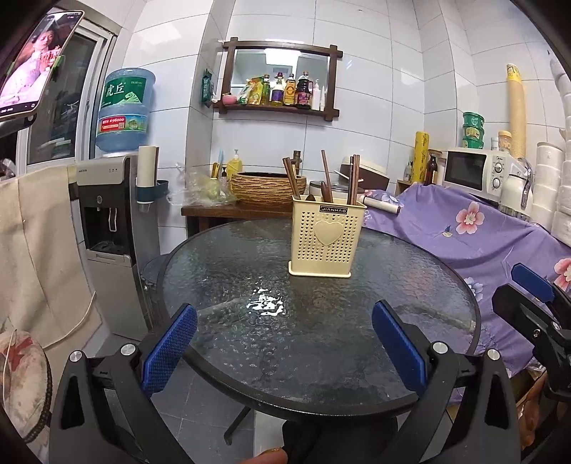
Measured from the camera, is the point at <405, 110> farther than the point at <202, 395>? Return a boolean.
True
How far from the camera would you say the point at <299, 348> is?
The depth is 26.2 cm.
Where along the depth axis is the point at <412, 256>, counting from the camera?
Close to 59.4 cm.
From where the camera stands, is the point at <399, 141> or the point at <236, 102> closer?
Going with the point at <236, 102>.
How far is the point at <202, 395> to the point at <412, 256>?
Just about 99.5 cm.
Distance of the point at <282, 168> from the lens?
133.2 cm from the camera.
